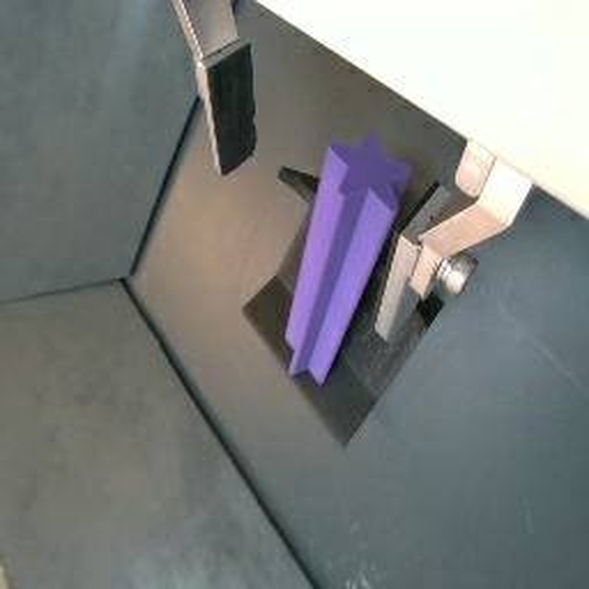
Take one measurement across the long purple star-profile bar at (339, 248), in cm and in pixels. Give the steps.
Physical span: about 15.2 cm
Opposite edges: (298, 373), (377, 138)
Span in pixels = sqrt((377 - 298)^2 + (373 - 138)^2) = 248 px
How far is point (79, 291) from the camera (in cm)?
43.2
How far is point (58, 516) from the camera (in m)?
0.345
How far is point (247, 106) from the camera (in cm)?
14.8
